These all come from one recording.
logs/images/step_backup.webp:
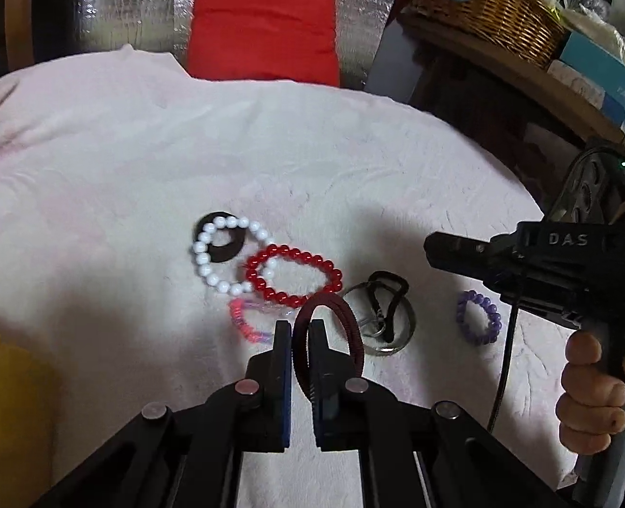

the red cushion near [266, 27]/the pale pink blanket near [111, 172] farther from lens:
the red cushion
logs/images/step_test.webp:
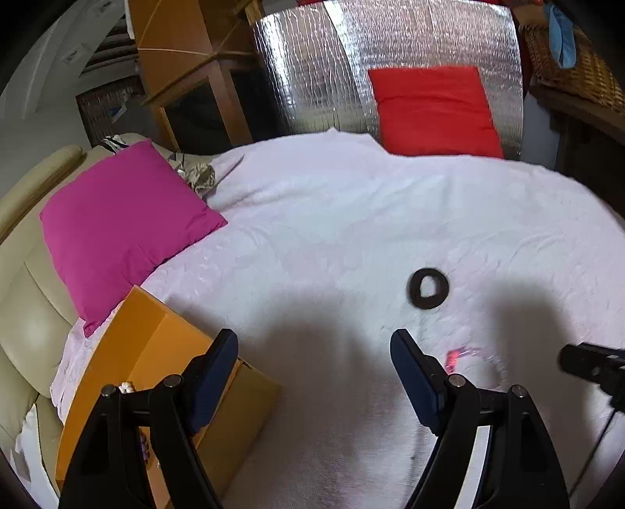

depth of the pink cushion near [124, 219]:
36 centimeters
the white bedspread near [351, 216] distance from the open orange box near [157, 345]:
33 centimeters
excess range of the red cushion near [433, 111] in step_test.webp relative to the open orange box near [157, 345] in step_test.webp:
30 centimeters
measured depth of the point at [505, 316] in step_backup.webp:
25 centimeters
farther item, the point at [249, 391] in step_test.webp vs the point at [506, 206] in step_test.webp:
the point at [506, 206] in step_test.webp
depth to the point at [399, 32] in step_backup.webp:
79 centimeters
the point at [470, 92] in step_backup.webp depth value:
85 centimeters
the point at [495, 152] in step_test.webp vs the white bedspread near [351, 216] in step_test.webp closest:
the white bedspread near [351, 216] in step_test.webp
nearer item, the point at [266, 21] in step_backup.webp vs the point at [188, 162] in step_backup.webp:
the point at [188, 162] in step_backup.webp
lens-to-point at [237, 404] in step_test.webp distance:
13 centimeters
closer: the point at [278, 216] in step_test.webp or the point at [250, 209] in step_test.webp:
the point at [278, 216] in step_test.webp
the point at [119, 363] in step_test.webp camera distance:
22 centimeters
